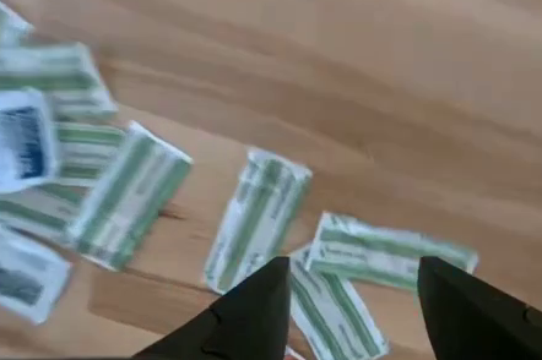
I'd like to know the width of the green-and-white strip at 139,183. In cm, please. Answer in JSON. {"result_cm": 3.4}
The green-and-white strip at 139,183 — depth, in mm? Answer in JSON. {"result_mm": 207}
